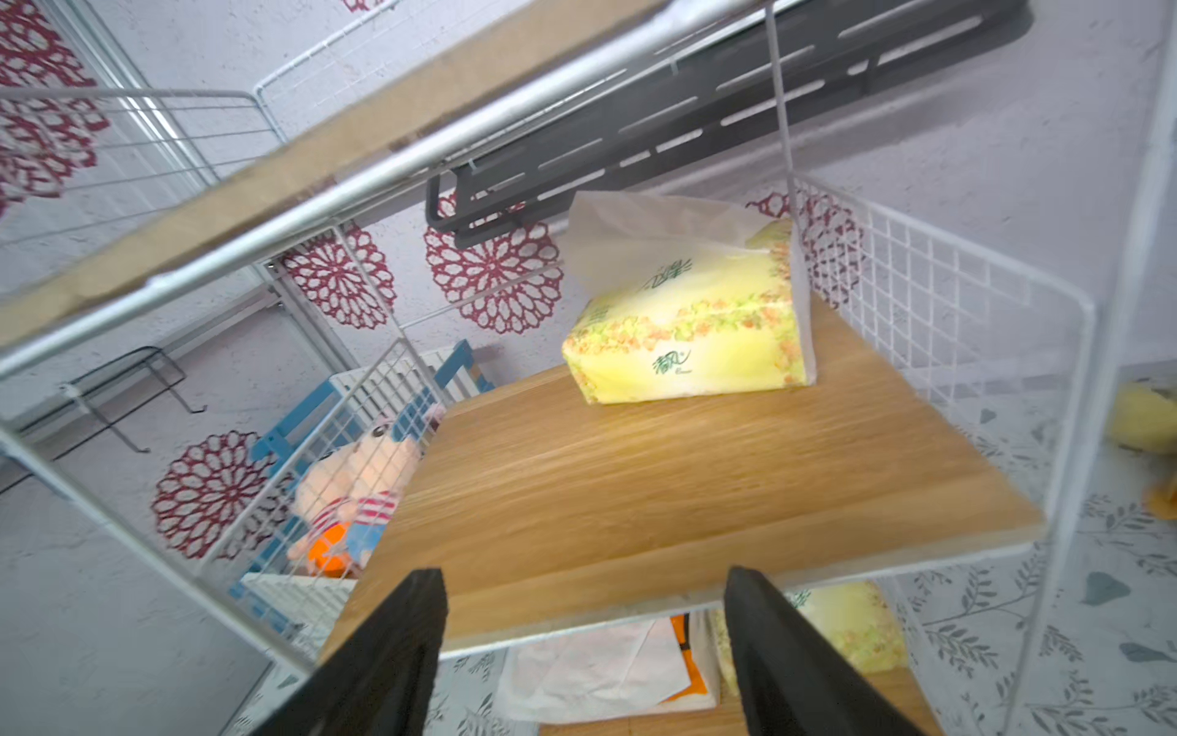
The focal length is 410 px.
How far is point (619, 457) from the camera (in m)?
0.22
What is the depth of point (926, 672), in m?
0.30
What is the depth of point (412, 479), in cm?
28.2
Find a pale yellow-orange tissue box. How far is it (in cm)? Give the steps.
Location: (696, 330)
Edges: (571, 331), (793, 300)
Size in the image = √((793 − 571)² + (331 − 300)²) = 224 px
True size ≈ 11.3 cm
Depth = focal length × true size / size in the image = 410 × 11.3 / 224 = 20.7 cm
